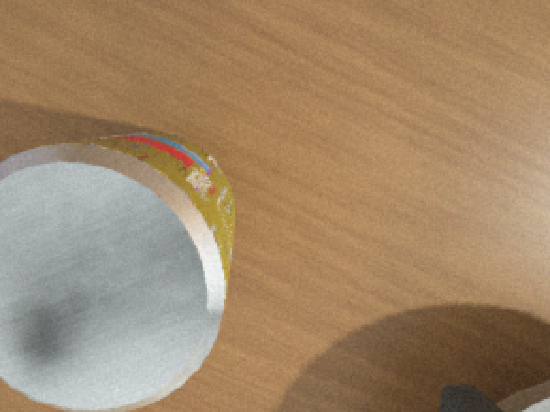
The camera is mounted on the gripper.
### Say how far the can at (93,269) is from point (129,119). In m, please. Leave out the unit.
0.117

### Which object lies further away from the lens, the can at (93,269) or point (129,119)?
point (129,119)

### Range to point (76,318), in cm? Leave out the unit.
11.8

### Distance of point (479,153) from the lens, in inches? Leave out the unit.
9.0

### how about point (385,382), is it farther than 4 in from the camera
Yes.

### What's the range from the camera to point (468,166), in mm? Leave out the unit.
230

